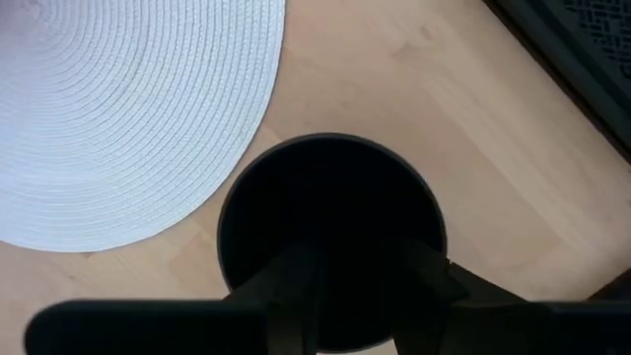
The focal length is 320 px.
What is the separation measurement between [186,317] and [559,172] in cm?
23.7

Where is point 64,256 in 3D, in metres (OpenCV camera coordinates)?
(-0.205, 0.063, 0.255)

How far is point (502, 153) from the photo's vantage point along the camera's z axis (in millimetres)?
203

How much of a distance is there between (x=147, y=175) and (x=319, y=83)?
0.467 feet

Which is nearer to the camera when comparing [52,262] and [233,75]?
[233,75]

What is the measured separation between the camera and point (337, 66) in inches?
8.12

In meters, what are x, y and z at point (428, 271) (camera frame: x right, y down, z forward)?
(0.024, 0.020, 0.068)

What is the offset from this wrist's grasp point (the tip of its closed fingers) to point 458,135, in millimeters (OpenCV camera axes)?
(81, -47, 95)

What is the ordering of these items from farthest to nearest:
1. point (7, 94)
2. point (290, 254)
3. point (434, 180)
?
point (7, 94) → point (434, 180) → point (290, 254)

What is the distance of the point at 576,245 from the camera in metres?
0.205

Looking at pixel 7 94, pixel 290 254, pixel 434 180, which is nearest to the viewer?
pixel 290 254

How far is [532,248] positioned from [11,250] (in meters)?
0.401

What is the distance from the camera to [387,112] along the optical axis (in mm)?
207

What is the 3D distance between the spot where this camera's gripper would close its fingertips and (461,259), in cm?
14.4

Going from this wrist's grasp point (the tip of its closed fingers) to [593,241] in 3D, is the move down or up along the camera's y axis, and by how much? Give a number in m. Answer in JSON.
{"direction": "down", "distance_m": 0.022}

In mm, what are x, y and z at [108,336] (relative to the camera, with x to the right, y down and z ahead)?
(-23, 18, 35)

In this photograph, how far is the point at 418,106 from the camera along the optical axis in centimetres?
20.4

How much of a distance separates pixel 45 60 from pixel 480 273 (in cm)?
34.5

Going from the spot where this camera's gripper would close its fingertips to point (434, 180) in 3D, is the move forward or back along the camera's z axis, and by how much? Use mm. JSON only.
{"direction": "forward", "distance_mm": 102}

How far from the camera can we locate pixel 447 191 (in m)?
0.211

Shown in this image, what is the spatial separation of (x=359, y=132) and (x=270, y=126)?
6.0 cm

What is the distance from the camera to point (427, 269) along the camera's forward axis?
6.9 centimetres

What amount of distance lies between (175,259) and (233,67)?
15.0 cm

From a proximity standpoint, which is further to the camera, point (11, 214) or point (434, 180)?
point (11, 214)

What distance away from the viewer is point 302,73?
0.209 meters

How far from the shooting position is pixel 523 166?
7.96 inches

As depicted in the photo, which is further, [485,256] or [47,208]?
[47,208]
